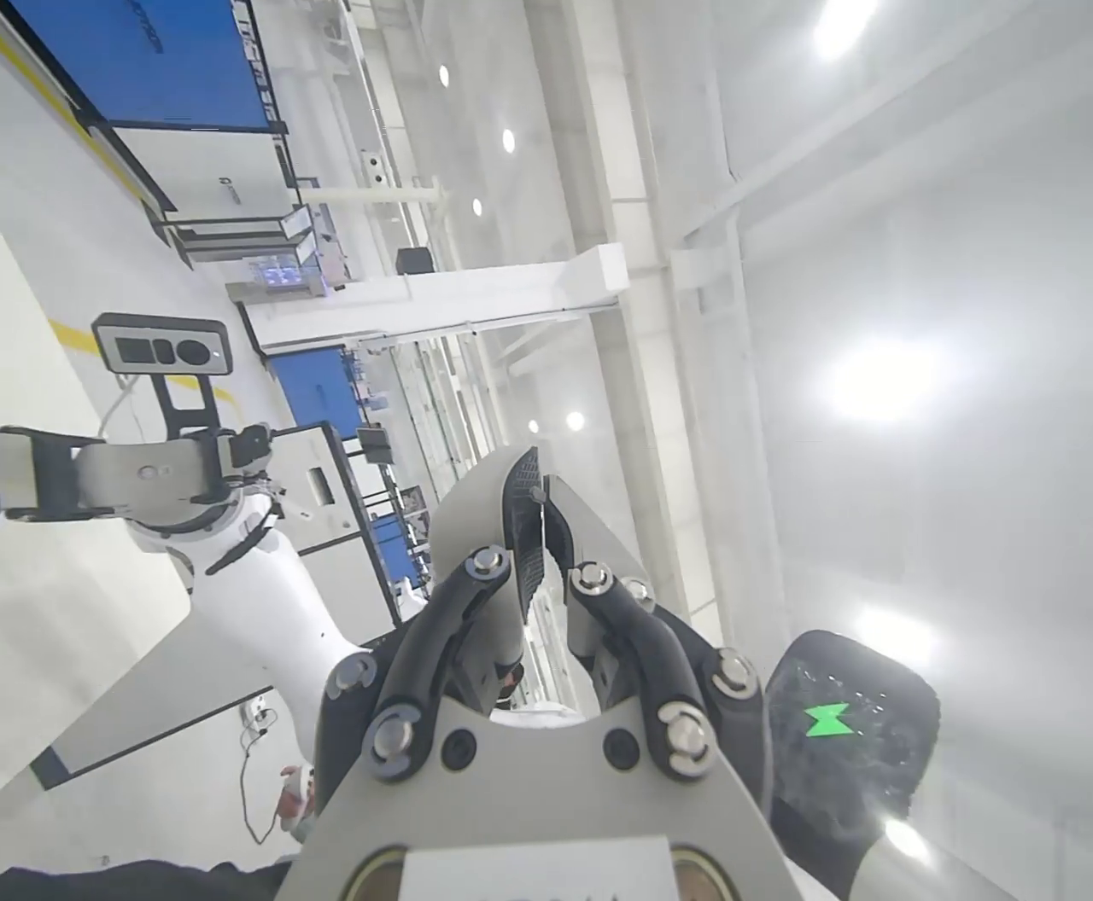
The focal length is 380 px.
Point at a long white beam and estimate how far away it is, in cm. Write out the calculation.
Pixel: (400, 308)
Opposite edges: (254, 330), (628, 274)
Span in the image = √((628 - 254)² + (330 - 274)²) = 378 px
Physical span ≈ 305.8 cm
Depth = focal length × physical span / span in the image = 380 × 305.8 / 378 = 307.4 cm
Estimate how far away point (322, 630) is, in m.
0.409
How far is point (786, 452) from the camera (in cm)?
264.9
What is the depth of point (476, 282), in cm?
336.1
